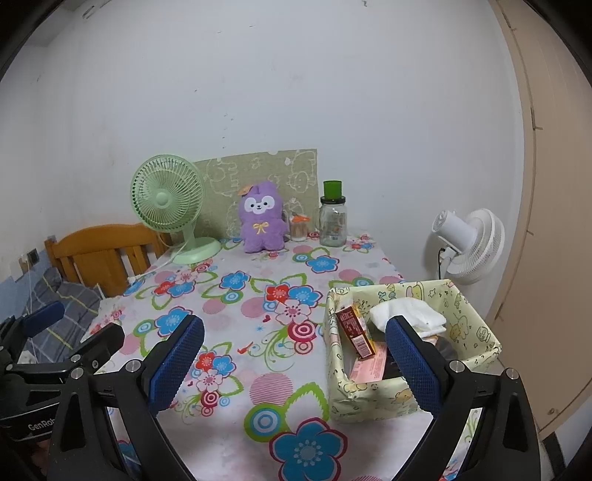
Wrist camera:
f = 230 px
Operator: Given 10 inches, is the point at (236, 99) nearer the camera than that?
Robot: No.
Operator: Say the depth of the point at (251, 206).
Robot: 663 millimetres.
